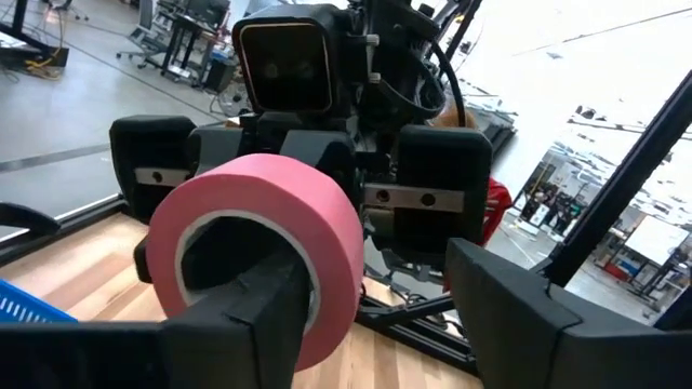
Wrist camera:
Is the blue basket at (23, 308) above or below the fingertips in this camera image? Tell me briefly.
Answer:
The blue basket at (23, 308) appears below the fingertips in the camera image.
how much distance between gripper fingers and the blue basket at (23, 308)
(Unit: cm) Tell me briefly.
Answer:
Around 41.8 cm to the blue basket.
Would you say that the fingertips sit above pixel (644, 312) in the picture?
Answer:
Yes.
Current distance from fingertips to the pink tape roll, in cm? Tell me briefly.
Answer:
roughly 4.2 cm
